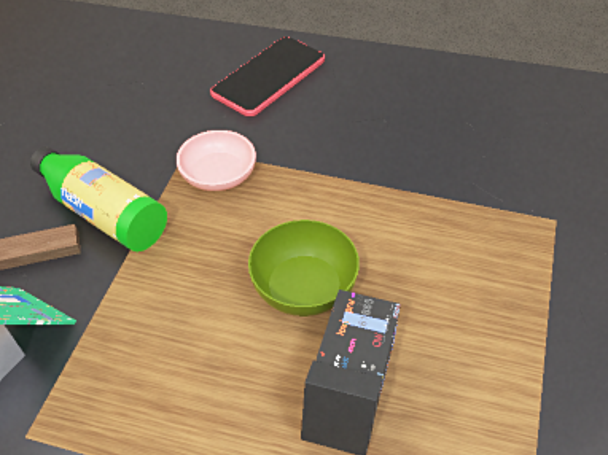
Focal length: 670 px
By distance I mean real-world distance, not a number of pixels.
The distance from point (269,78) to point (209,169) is 164 millimetres.
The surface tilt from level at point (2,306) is 53°.
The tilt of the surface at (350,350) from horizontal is 0°.
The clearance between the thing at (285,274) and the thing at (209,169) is 92 millimetres.
